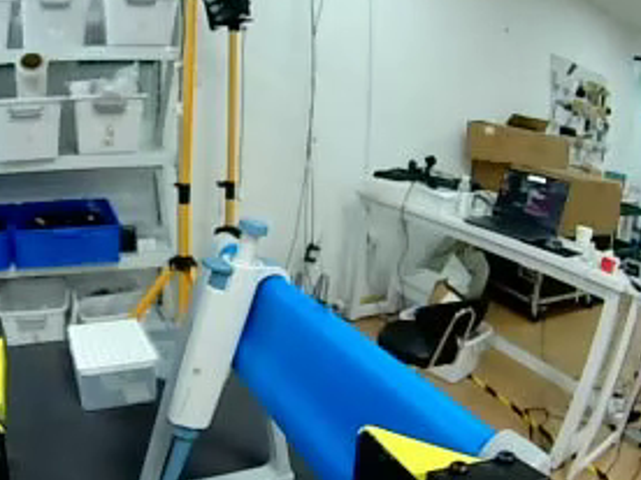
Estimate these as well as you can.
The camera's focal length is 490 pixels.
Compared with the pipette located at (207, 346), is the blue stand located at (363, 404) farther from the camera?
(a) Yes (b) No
b
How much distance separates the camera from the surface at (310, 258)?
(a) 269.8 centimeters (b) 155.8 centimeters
a
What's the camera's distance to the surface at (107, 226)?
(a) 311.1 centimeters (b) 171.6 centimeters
b
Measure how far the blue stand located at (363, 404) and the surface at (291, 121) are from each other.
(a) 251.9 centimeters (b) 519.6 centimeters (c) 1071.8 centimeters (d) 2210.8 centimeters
a
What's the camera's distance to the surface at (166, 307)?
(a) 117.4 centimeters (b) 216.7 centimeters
b
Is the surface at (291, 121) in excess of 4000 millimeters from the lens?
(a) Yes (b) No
b
